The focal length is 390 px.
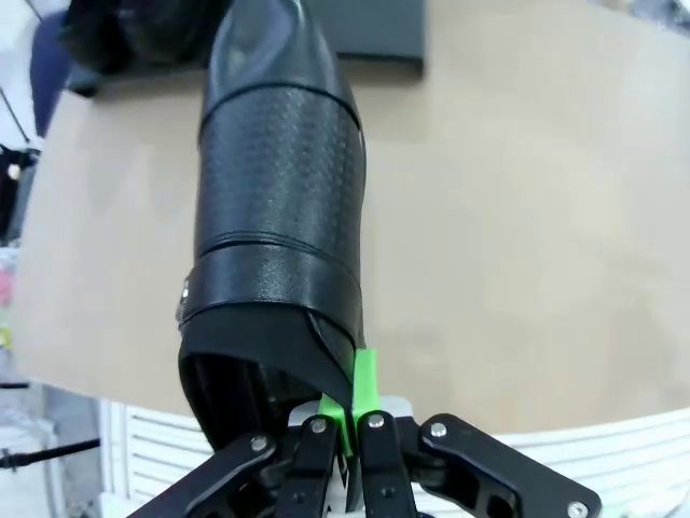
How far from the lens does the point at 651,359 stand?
0.335 m

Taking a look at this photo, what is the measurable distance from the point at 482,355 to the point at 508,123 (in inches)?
9.96

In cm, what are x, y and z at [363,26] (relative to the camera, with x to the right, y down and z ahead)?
(1.6, -24.1, 34.5)

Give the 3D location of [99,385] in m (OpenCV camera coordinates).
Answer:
(-0.276, 0.134, 0.360)

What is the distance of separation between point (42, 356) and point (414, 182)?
48.6 centimetres

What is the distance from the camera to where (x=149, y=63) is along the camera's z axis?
13.62 inches

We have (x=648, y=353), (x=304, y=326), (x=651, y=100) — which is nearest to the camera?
(x=304, y=326)

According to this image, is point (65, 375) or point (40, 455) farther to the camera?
point (40, 455)

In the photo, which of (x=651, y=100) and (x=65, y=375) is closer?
(x=65, y=375)

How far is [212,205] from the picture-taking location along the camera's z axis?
0.133m

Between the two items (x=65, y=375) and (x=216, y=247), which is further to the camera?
(x=65, y=375)

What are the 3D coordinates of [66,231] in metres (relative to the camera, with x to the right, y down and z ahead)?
(-0.351, -0.042, 0.398)

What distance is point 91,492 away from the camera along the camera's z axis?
3.849 ft

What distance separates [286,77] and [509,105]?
0.348 metres

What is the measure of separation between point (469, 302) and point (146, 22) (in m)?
0.409

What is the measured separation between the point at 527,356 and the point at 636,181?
0.848 feet

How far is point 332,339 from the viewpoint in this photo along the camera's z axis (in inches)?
4.77

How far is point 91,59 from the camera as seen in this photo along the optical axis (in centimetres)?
32.3

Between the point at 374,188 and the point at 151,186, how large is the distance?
0.823 feet

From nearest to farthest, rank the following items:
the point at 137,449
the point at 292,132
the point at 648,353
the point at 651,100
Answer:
the point at 292,132, the point at 648,353, the point at 651,100, the point at 137,449

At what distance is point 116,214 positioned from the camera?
0.397 m

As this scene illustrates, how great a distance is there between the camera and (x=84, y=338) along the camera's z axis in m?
0.372

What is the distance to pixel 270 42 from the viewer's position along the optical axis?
0.480 feet
